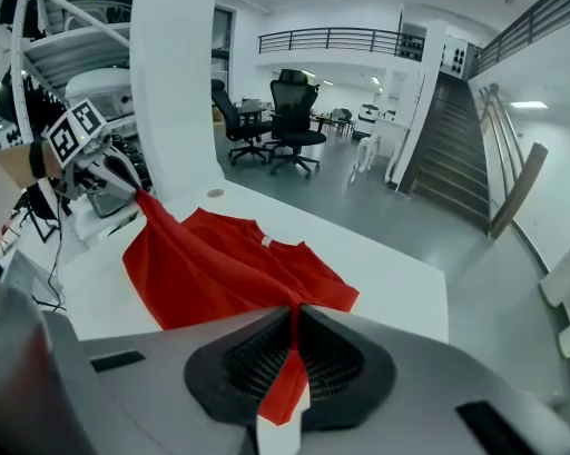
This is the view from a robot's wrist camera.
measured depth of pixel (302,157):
6.3 ft
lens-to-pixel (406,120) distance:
5.2 ft
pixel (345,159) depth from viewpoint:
8.2 ft
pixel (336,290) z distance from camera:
0.9 ft
